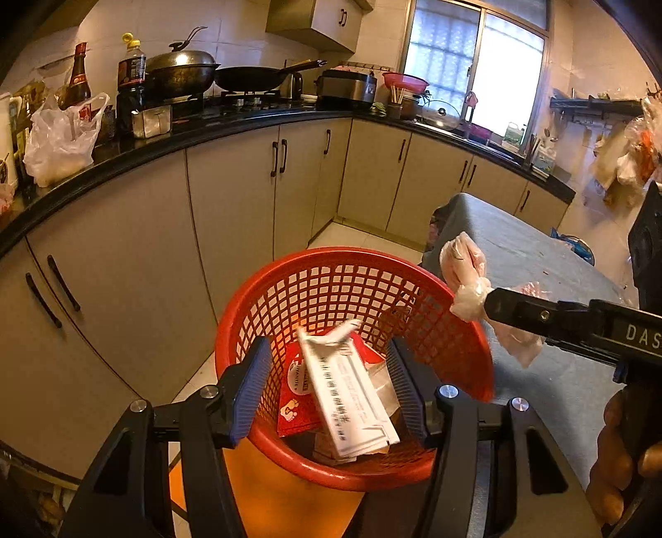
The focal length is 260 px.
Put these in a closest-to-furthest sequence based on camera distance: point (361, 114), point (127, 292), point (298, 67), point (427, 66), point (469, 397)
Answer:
1. point (469, 397)
2. point (127, 292)
3. point (298, 67)
4. point (361, 114)
5. point (427, 66)

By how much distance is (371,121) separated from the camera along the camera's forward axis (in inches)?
49.10

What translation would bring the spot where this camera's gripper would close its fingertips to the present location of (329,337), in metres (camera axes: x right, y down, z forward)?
(0.000, 0.017, 0.076)

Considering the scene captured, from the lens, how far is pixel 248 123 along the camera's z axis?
1.931 feet

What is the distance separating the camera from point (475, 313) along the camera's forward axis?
5.36 inches

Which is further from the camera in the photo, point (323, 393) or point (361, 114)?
point (361, 114)

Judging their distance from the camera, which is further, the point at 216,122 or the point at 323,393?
the point at 216,122

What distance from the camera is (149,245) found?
45.5cm

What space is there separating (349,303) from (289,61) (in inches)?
69.98

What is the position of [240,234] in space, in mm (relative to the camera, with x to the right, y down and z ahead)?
(-289, -133, 789)

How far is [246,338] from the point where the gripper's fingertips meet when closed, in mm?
86

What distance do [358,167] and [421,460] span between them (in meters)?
1.546

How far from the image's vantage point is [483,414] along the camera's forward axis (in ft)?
0.212

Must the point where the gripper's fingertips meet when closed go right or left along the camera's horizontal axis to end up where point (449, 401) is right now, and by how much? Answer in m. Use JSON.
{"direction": "right", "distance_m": 0.040}

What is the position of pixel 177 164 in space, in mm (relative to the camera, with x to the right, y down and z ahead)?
(-330, -239, 443)

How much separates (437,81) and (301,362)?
2161 mm

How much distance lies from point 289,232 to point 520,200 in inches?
51.77

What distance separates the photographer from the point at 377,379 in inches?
8.17

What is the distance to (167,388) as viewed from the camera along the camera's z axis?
63.3 cm

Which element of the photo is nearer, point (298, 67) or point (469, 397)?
point (469, 397)

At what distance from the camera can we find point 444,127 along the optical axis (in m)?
1.511

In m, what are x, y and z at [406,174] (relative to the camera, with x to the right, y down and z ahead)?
(0.455, -0.586, 1.357)

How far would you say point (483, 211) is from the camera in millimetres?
438

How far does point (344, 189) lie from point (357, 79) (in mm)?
722

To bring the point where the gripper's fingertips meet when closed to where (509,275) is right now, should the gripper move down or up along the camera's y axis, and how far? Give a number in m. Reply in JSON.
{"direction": "up", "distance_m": 0.034}

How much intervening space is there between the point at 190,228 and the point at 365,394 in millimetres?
577

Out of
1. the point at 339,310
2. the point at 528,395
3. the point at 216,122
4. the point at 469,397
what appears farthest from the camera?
the point at 216,122
